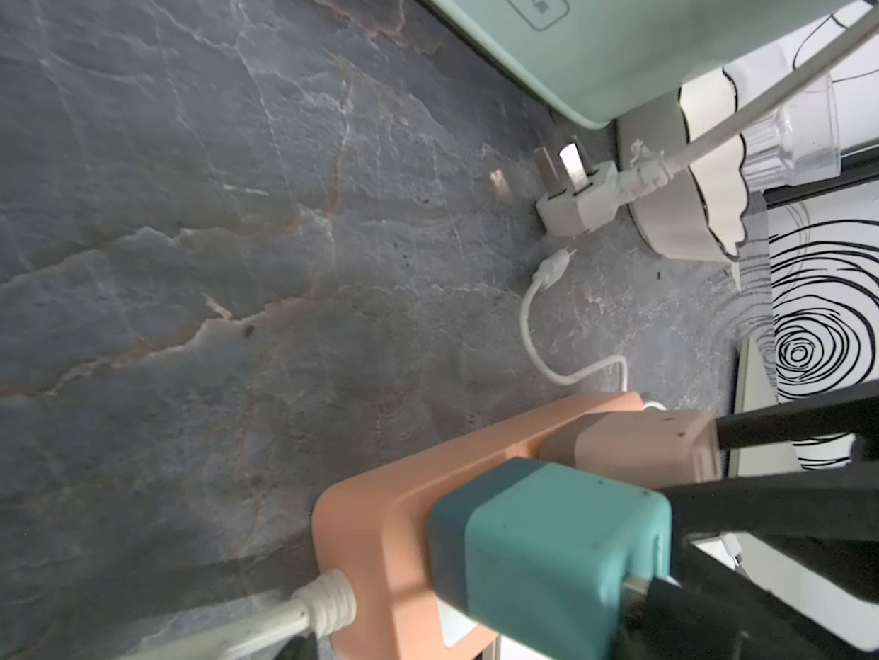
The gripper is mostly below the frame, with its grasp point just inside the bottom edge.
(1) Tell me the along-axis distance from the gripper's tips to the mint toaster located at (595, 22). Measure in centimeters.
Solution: About 13.7 centimeters.
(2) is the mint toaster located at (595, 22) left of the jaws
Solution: nope
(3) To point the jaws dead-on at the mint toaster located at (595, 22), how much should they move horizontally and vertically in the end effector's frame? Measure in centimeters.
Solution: Right 4.7 centimeters, then up 11.9 centimeters.
